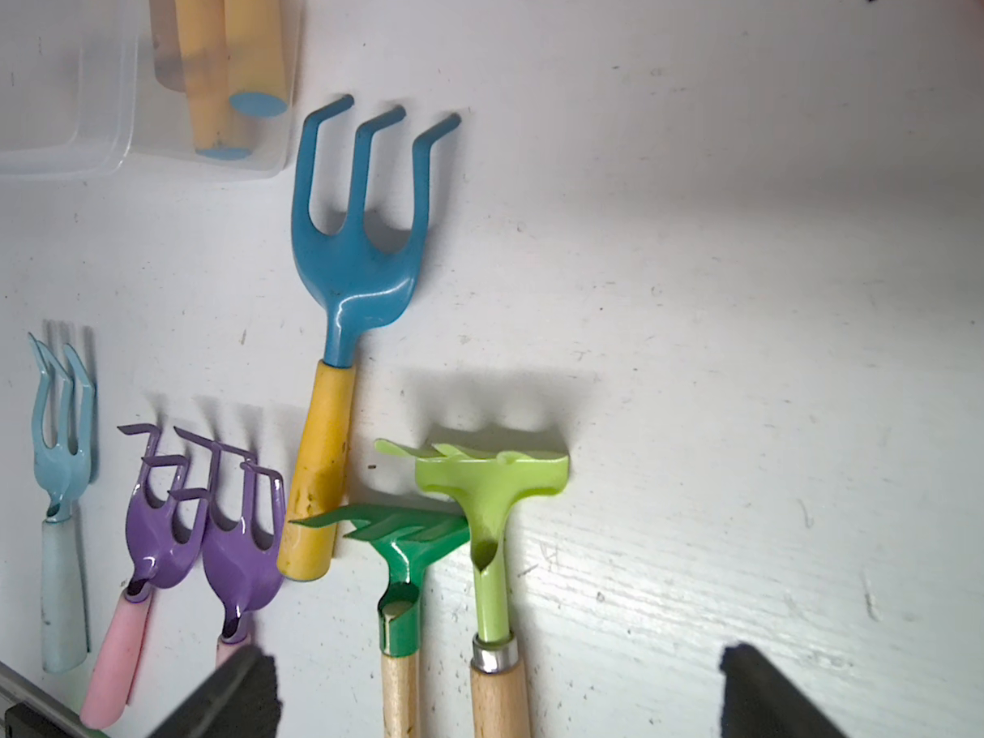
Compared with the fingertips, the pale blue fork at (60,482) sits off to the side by 0.30 metres to the left.
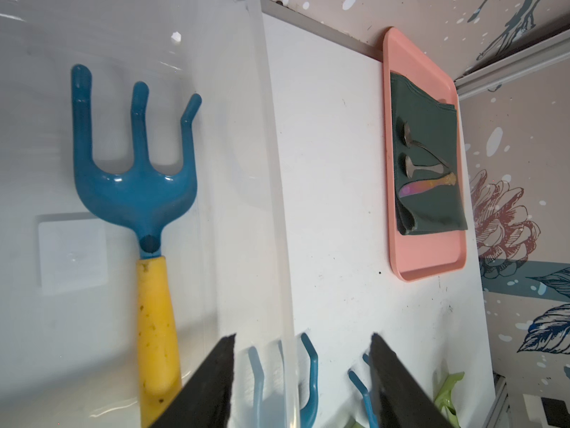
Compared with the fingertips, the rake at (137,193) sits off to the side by 0.11 metres to the left.
